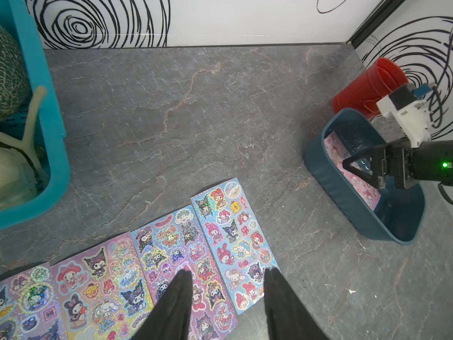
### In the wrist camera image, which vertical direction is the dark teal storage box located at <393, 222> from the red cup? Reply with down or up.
down

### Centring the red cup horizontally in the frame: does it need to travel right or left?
left

